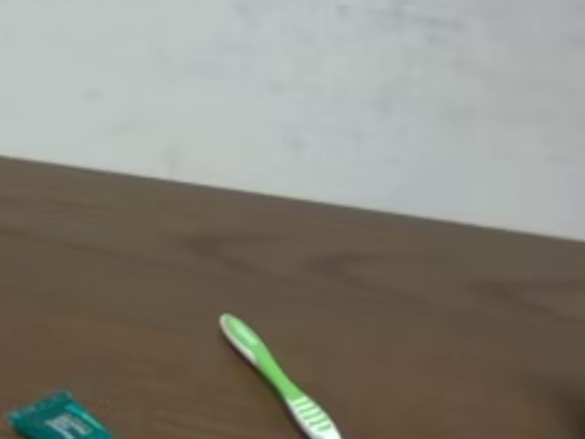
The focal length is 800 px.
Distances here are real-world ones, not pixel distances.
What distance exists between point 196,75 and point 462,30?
7.22 inches

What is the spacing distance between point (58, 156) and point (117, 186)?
5.9 cm

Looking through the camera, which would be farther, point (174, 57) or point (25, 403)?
point (174, 57)

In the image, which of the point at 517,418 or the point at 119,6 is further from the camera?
the point at 119,6

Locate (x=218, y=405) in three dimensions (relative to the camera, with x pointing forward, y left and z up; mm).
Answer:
(387, 36, -91)

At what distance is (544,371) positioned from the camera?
0.479m

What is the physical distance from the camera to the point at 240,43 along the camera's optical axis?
58.8 cm

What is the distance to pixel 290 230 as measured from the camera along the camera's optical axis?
585 millimetres

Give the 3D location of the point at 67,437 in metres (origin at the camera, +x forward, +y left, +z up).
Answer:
(0.324, 0.095, -0.092)

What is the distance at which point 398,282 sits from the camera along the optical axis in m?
0.544

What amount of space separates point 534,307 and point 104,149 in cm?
32.3

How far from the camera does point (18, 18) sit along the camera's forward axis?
1.872 feet

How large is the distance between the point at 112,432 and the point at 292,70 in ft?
1.076

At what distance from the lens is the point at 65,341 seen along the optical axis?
0.410m

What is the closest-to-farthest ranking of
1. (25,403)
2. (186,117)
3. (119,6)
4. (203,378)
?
(25,403) → (203,378) → (119,6) → (186,117)

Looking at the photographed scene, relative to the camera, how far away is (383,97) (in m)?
0.611

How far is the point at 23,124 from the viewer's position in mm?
606

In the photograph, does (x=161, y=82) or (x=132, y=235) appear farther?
(x=161, y=82)

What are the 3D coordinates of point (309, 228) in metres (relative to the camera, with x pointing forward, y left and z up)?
(0.596, -0.009, -0.007)

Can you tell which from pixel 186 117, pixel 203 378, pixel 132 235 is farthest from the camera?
pixel 186 117

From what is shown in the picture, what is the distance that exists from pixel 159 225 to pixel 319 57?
0.541 feet

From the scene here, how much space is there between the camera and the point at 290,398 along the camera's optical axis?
0.387m

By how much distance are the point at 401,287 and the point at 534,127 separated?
0.557ft
